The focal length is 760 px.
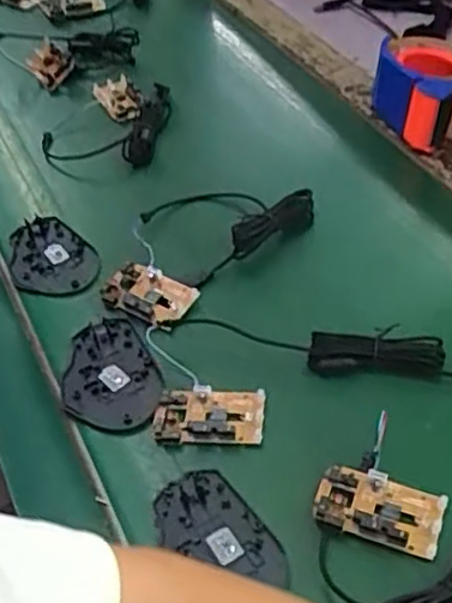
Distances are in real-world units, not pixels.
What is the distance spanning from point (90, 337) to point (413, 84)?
1.338ft

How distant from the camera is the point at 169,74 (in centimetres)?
101.9

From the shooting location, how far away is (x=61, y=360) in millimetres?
614

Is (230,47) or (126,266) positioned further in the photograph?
(230,47)

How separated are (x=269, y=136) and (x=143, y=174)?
165mm

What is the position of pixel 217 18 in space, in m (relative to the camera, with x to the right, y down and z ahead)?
(-0.012, -0.409, 1.105)

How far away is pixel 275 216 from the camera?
67.7cm

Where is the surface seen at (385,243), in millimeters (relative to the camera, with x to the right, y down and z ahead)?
(145, -52, 689)

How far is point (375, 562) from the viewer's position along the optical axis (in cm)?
46.8

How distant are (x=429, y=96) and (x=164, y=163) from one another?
0.912ft

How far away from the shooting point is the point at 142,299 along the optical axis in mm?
645

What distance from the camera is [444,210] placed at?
720 mm

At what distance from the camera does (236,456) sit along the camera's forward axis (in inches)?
20.66

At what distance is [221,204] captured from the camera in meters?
0.738

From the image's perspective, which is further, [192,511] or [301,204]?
[301,204]

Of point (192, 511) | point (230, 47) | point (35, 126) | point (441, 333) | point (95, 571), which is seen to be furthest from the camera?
point (230, 47)

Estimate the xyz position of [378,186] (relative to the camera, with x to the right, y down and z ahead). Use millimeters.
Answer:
(152, -115, 760)

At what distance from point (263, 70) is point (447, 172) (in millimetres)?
350

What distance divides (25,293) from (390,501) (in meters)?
0.367

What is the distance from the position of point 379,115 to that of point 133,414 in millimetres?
446

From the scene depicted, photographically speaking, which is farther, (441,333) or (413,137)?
(413,137)

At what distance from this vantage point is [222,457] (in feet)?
1.726

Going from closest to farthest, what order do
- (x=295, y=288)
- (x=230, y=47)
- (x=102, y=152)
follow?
(x=295, y=288), (x=102, y=152), (x=230, y=47)
